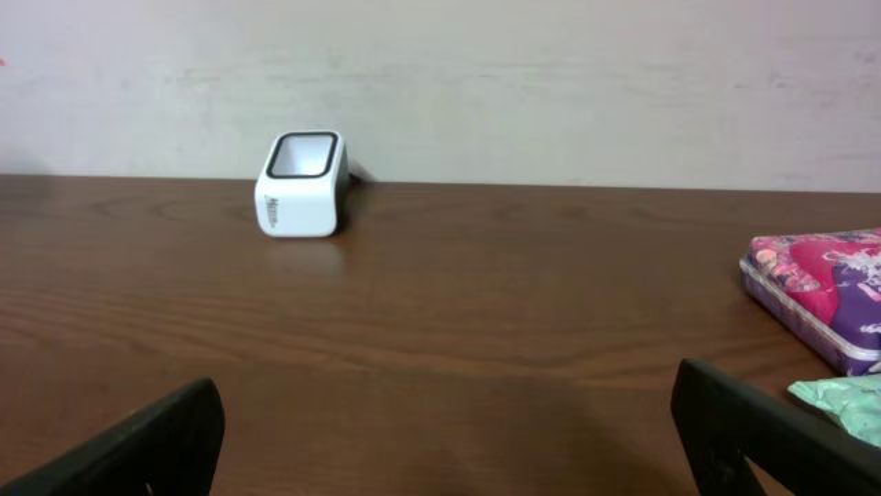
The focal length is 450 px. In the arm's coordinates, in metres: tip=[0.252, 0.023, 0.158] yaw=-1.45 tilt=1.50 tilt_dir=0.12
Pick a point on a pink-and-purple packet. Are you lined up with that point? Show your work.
Pink-and-purple packet: at (812, 273)
Spot straight below the gripper: below the image
Offset right in the image ~ 0.277 m
Offset up in the image ~ 0.215 m
Image right, in the arm's axes = (cos(yaw), sin(yaw)) = (cos(-1.45), sin(-1.45)) = (0.121, -0.993)
Image up, in the arm's axes = (-sin(yaw), cos(yaw)) = (0.993, 0.121)
Move = offset right * image right + offset up * image up = 0.277 * (0.121, -0.993) + 0.215 * (0.993, 0.121) = (0.247, -0.249) m
New position = tip + move = (0.252, 0.023) + (0.247, -0.249) = (0.499, -0.226) m
Length of the move = sqrt(0.247**2 + (-0.249)**2) = 0.351 m
Lined up (within 0.02 m)? 0.351 >= 0.02, so no
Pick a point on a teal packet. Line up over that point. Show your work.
Teal packet: at (845, 397)
Spot straight below the gripper: below the image
Offset right in the image ~ 0.246 m
Offset up in the image ~ 0.129 m
Image right, in the arm's axes = (cos(yaw), sin(yaw)) = (cos(-1.45), sin(-1.45)) = (0.121, -0.993)
Image up, in the arm's axes = (-sin(yaw), cos(yaw)) = (0.993, 0.121)
Move = offset right * image right + offset up * image up = 0.246 * (0.121, -0.993) + 0.129 * (0.993, 0.121) = (0.158, -0.229) m
New position = tip + move = (0.252, 0.023) + (0.158, -0.229) = (0.410, -0.206) m
Length of the move = sqrt(0.158**2 + (-0.229)**2) = 0.278 m
Lined up before the move (within 0.02 m)? 0.278 >= 0.02, so no
